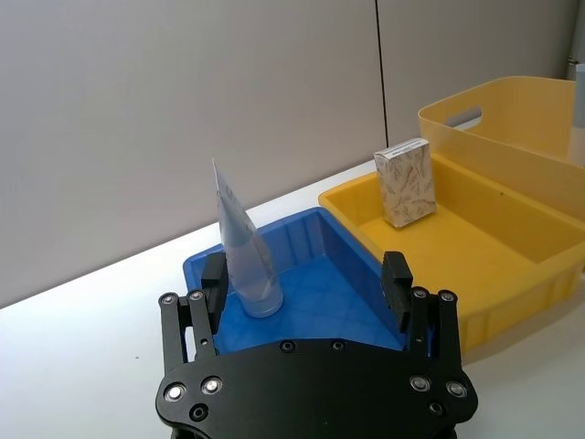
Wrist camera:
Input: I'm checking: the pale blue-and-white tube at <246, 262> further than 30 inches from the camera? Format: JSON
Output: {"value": false}
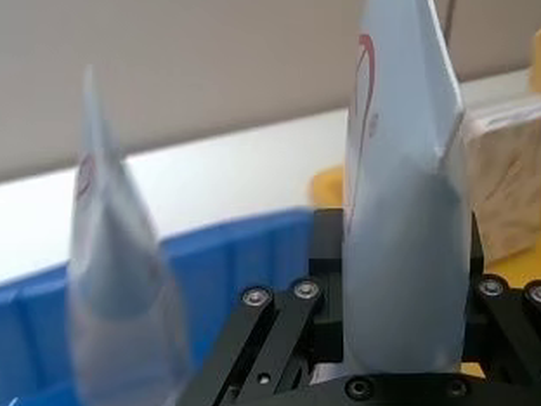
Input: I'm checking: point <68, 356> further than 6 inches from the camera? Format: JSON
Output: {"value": true}
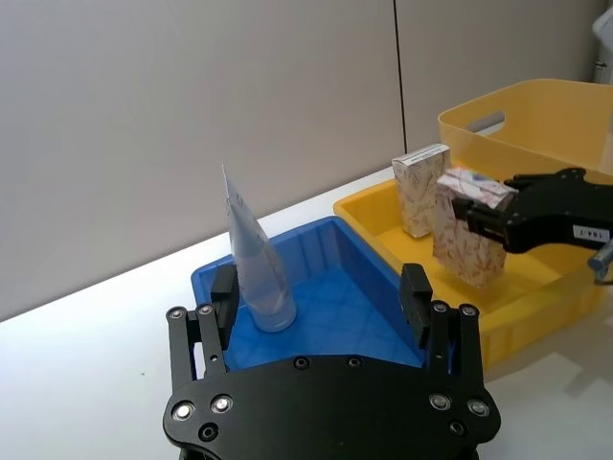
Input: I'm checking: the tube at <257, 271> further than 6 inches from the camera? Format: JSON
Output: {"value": true}
